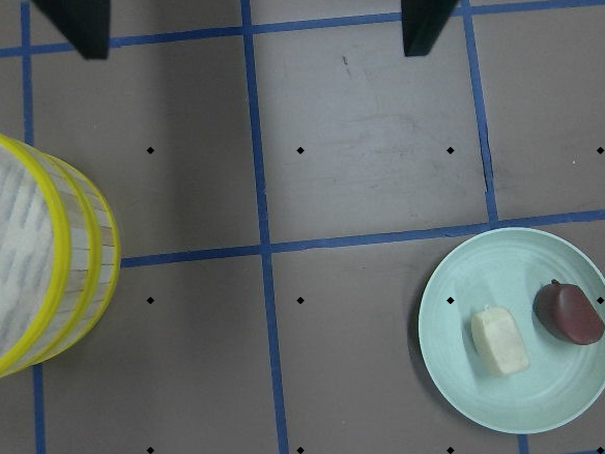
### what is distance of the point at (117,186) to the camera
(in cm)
50.2 cm

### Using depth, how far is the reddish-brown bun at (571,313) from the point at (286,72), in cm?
37.6 cm

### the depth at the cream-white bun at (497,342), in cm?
45.4 cm

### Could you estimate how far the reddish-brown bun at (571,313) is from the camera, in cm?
46.3 cm

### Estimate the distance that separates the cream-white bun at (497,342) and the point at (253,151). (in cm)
30.7 cm

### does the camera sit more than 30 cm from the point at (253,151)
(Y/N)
Y

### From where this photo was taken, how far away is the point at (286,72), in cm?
51.7 cm

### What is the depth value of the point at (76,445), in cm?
48.0 cm

